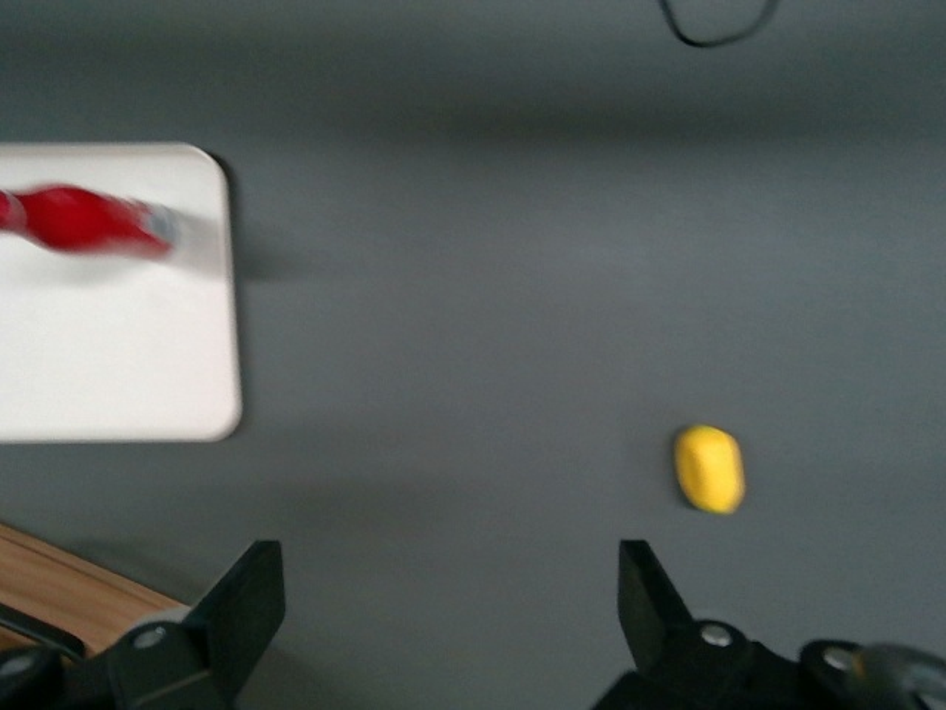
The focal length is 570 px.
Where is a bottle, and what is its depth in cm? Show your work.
Pixel: (67, 218)
Endpoints: (84, 251), (88, 189)
Apparent size = sqrt((88 - 84)^2 + (251 - 189)^2) = 62 px
Physical size ≈ 4.4 cm
Distance from the camera = focal length * physical size / apparent size = 570 * 4.4 / 62 = 40.5 cm
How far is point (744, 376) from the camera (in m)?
0.54
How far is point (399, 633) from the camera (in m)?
0.56
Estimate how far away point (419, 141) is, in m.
0.50
